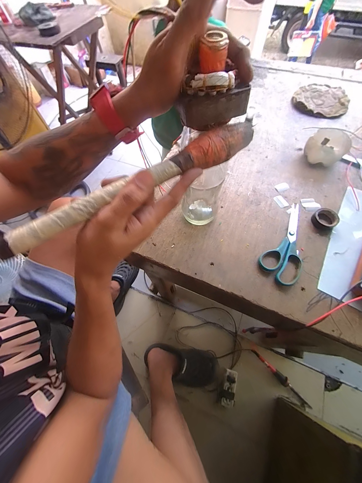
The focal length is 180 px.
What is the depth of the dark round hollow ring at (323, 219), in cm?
40.5
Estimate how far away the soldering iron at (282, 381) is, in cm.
66.5
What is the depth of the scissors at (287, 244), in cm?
38.7
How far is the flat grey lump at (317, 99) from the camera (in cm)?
61.9
